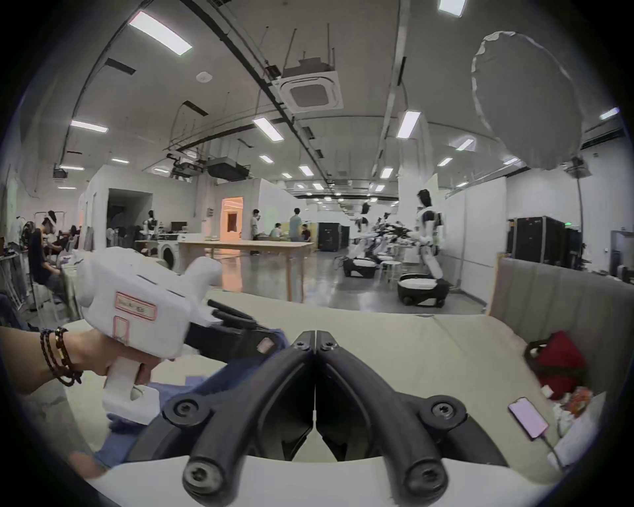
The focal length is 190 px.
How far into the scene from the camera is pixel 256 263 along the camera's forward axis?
208.26 inches

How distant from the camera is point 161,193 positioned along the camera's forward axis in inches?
208.85

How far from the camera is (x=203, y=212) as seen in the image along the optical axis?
6832 mm

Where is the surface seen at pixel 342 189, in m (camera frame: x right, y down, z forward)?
(1.228, -3.067, 8.544)

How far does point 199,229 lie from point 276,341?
830.8 cm

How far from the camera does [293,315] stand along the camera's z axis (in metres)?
0.910

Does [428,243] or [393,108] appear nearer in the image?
[428,243]

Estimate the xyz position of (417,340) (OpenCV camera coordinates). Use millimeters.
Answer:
(411, 356, 641)

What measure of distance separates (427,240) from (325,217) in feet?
21.175

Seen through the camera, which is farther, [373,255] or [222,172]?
[222,172]

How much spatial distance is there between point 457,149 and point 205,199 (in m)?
10.594

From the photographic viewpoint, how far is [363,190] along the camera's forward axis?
832.5cm

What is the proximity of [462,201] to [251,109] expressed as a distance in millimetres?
6413

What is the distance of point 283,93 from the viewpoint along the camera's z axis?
234.9 centimetres

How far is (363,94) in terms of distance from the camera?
405.7cm

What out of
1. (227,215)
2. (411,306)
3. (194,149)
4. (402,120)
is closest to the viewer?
(411,306)

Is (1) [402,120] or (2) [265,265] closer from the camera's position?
(1) [402,120]

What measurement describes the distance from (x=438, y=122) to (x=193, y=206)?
10201 mm

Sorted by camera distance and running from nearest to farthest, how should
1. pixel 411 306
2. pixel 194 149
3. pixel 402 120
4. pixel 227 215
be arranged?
pixel 411 306
pixel 402 120
pixel 194 149
pixel 227 215

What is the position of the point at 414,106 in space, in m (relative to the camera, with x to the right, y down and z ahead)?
(3.043, -4.615, 4.150)

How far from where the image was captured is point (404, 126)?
3.247 metres

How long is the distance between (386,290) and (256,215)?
5.613 metres

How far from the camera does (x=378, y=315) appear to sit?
3.080 ft
